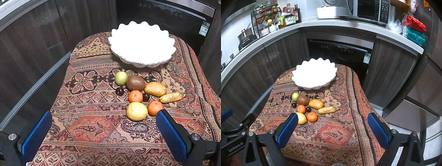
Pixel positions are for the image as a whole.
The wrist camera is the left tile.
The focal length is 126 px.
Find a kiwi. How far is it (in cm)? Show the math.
Position in the image: (135, 83)
Endpoints: (126, 82), (146, 84)
Size in the image = √((146 - 126)² + (84 - 82)²) = 20 px
Actual size ≈ 6.5 cm
Distance from the camera = focal length · actual size / size in the image = 126 · 6.5 / 20 = 41.0 cm
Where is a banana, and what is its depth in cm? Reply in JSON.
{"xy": [171, 97], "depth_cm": 35.8}
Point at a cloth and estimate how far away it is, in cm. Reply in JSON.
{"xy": [97, 131], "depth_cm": 33.8}
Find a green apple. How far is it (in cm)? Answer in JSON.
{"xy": [121, 78], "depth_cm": 41.7}
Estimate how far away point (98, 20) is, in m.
0.736
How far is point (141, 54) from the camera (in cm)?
51.3
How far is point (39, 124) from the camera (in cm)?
8.2
